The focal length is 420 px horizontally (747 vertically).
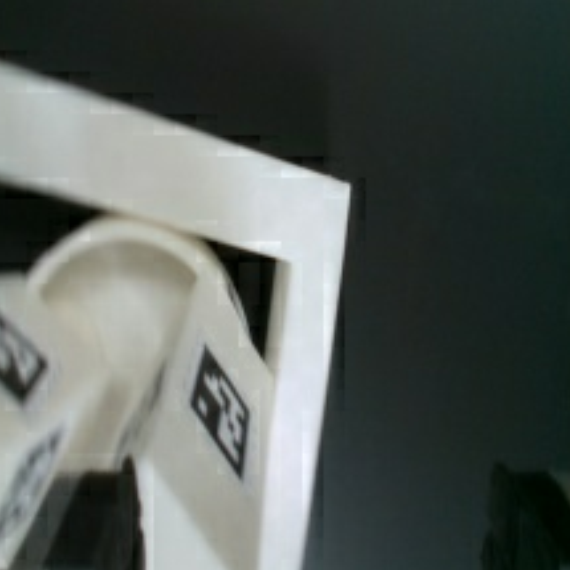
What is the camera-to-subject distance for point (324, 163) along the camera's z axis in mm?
183

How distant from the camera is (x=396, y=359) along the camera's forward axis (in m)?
0.20

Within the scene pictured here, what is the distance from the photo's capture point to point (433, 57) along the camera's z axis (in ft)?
0.62

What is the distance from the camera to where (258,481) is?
12.3cm

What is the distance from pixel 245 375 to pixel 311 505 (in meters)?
0.08

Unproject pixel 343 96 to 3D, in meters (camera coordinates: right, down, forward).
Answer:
(0.025, -0.046, 0.182)

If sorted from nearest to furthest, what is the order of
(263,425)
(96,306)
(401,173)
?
(263,425), (96,306), (401,173)

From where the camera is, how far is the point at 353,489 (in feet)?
0.67

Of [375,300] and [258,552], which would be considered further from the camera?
[375,300]

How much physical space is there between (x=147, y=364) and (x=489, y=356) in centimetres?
16.3

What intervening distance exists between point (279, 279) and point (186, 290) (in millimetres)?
38

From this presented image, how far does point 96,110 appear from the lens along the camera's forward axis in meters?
0.14

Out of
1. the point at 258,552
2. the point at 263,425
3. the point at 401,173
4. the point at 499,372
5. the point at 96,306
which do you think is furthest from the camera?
the point at 499,372

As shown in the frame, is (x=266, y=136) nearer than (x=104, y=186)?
No

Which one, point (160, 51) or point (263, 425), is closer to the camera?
point (263, 425)

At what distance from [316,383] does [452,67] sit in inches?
4.07

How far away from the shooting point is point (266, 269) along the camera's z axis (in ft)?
0.60

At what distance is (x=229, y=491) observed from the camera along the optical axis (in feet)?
0.36

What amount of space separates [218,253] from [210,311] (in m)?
0.04

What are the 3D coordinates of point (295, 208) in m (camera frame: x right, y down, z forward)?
(0.004, -0.016, 0.155)

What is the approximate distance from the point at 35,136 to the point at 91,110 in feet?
0.06

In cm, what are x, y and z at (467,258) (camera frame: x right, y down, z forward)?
(8.8, -0.7, 20.2)

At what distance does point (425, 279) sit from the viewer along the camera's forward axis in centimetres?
19.9
